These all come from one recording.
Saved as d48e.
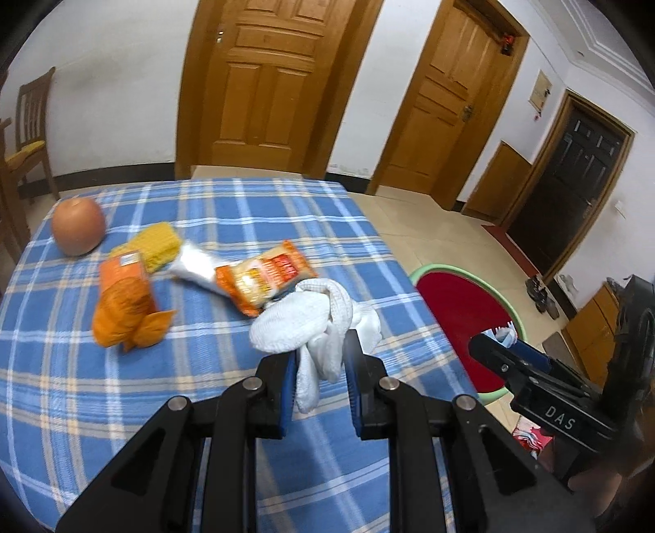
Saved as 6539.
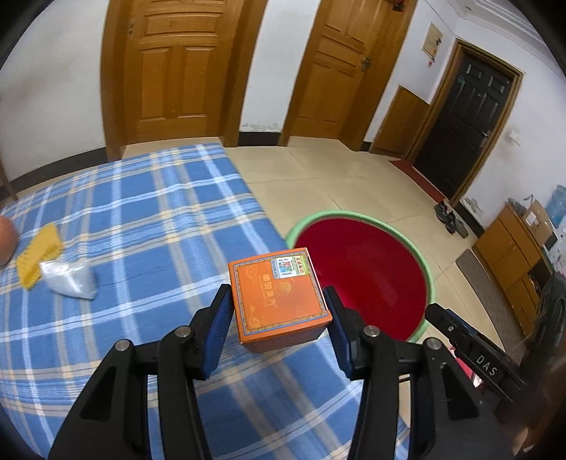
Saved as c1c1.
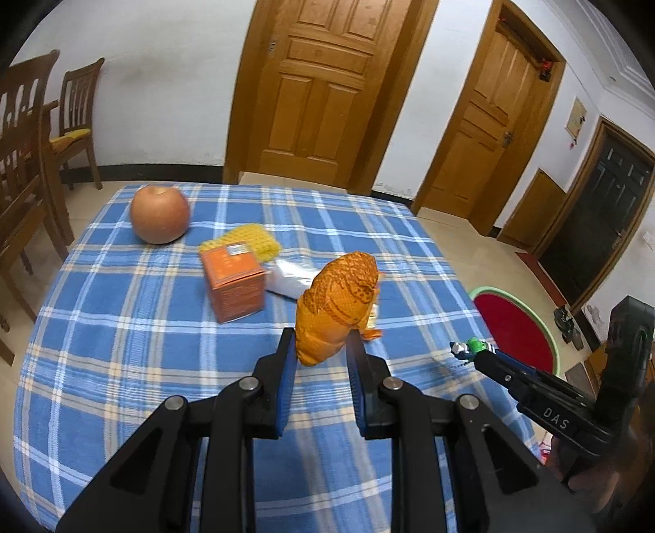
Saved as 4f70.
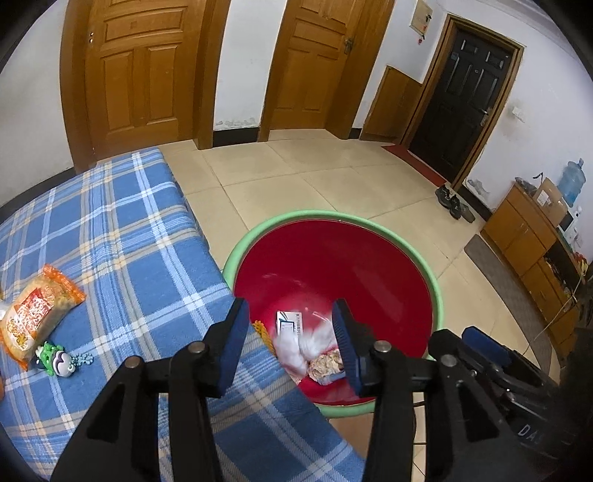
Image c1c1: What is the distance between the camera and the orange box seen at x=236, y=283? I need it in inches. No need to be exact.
Approx. 7 inches
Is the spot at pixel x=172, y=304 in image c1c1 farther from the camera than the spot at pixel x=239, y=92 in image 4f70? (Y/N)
N
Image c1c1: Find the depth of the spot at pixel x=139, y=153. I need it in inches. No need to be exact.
Approx. 46 inches
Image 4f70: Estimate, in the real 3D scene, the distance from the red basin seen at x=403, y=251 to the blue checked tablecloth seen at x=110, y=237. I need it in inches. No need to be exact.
Approx. 13 inches
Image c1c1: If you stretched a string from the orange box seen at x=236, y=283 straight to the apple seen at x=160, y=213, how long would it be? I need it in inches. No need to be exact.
Approx. 5 inches
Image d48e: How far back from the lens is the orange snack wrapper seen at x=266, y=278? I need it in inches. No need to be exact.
Approx. 8 inches
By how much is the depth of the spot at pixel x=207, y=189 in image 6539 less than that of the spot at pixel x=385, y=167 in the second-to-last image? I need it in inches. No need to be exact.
49 inches
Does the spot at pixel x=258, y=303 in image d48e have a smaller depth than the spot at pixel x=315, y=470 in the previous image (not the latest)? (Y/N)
N
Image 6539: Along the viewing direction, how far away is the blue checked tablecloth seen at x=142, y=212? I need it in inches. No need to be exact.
Approx. 9 inches
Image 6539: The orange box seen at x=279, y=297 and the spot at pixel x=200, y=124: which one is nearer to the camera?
The orange box seen at x=279, y=297
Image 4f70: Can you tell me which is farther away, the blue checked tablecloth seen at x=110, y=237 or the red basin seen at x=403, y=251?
The red basin
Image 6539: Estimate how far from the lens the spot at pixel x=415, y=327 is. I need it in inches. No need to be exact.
Approx. 10 inches
